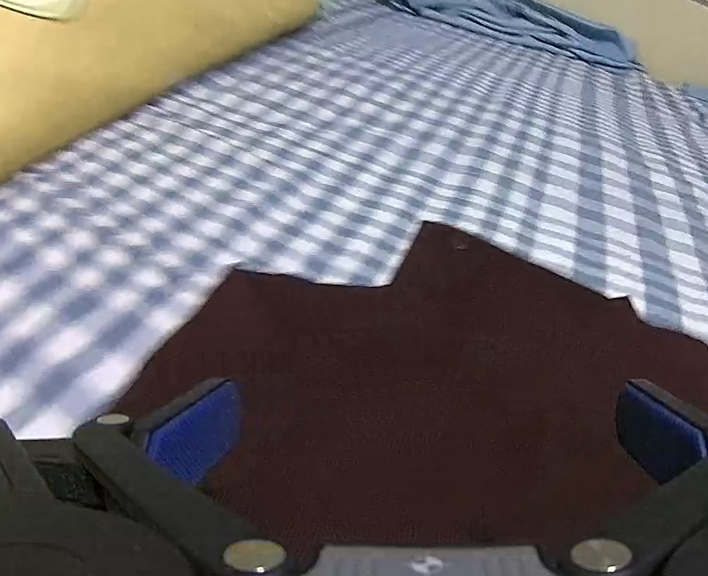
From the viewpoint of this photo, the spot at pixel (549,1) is 121.0 centimetres away.
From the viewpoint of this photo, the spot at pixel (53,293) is 28.9 centimetres away.
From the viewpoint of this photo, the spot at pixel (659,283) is 42.6 centimetres away.
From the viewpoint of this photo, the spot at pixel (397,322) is 29.4 centimetres away.
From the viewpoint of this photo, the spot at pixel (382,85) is 68.1 centimetres away.
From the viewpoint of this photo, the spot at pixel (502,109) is 70.1 centimetres away.
